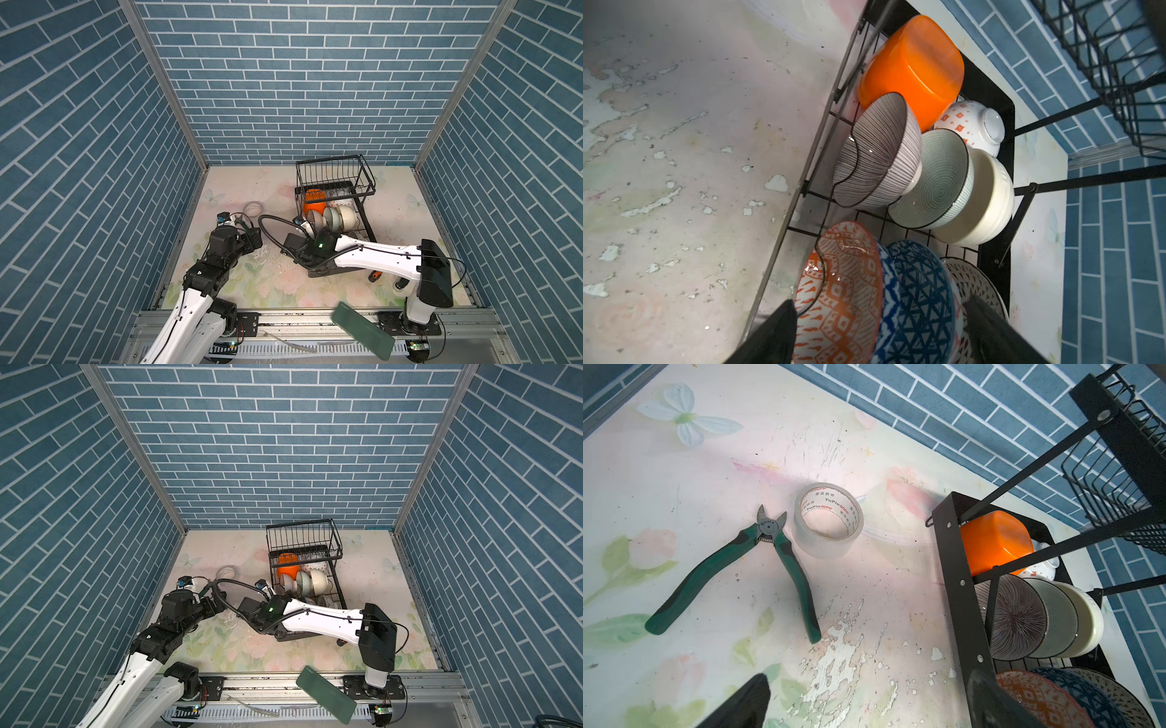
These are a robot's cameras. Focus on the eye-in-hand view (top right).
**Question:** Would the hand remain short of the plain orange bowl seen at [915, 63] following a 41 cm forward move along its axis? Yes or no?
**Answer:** No

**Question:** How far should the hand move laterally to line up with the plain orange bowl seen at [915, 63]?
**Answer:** 3.7 cm to the right, more or less.

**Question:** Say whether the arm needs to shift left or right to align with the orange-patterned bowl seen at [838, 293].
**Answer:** Hmm, left.

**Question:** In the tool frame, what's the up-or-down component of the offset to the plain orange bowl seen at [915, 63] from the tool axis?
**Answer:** Target offset 10.2 cm up.

